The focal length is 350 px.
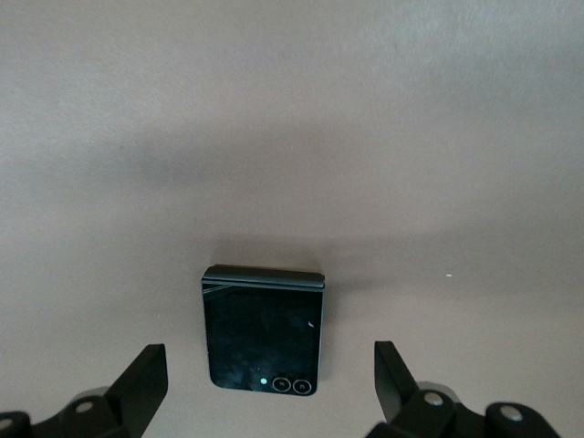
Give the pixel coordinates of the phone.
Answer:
(263, 333)

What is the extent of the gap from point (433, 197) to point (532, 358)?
125 mm

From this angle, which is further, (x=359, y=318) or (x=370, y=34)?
(x=359, y=318)

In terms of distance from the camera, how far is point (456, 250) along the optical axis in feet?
0.65

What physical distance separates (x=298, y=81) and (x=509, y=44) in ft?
0.33

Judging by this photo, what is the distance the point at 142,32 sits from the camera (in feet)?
0.58

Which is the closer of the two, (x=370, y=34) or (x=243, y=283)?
(x=370, y=34)

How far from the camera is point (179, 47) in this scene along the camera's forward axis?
177 mm

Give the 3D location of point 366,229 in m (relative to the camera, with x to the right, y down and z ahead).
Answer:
(0.041, 0.005, 0.200)

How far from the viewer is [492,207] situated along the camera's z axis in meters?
0.19

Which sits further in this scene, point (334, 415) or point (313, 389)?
point (334, 415)

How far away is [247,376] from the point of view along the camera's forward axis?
0.22 m

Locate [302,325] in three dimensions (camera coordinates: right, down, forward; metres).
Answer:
(0.005, 0.061, 0.204)

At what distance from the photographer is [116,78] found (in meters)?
0.18

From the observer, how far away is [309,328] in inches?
8.04

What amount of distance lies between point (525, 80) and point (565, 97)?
0.070 feet

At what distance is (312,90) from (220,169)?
65mm

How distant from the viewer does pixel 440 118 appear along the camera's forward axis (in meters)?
0.18
